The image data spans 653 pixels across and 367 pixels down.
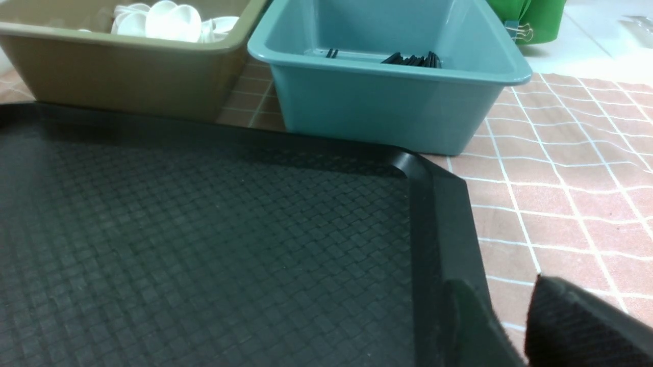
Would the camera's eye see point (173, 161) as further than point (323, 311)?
Yes

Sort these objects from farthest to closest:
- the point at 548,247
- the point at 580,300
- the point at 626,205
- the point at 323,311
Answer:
the point at 626,205
the point at 548,247
the point at 323,311
the point at 580,300

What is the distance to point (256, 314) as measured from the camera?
283 millimetres

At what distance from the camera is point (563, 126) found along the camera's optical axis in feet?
1.72

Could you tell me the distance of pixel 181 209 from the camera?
352 millimetres

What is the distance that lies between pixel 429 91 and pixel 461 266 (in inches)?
6.12

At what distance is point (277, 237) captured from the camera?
338mm

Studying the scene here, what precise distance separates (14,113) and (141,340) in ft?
0.93

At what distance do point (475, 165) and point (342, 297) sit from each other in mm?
218

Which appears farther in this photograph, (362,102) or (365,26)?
(365,26)

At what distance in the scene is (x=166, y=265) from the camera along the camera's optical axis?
12.10 inches

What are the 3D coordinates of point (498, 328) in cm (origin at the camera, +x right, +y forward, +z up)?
(3.1, 9.0, -2.6)

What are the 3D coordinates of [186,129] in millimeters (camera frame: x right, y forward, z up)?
(-135, 421, 57)

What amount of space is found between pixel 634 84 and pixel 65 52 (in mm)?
681

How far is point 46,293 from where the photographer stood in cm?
28.1

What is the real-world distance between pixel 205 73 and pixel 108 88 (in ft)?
0.30

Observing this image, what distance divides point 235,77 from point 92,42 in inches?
6.51

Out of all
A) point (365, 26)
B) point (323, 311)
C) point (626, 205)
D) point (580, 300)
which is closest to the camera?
point (580, 300)

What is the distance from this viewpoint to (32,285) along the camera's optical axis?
0.28 m

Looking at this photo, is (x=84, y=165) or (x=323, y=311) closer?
(x=323, y=311)

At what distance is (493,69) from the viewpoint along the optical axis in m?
0.43

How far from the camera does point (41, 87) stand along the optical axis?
0.42 m

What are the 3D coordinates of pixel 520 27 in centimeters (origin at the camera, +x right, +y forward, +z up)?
(26.5, 66.8, 23.6)
